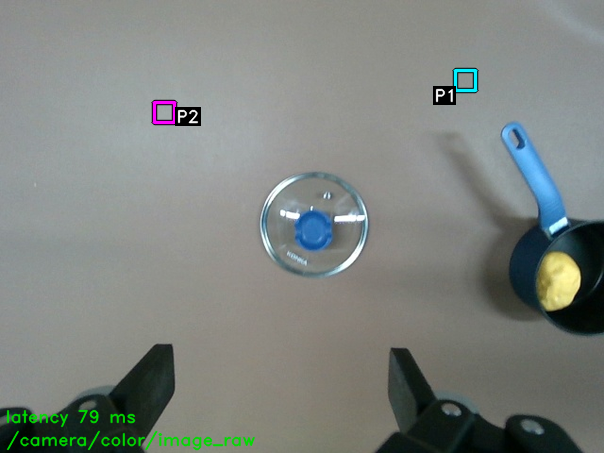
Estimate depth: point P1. 56.0 cm
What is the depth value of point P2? 58.1 cm
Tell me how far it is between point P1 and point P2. 47.4 cm
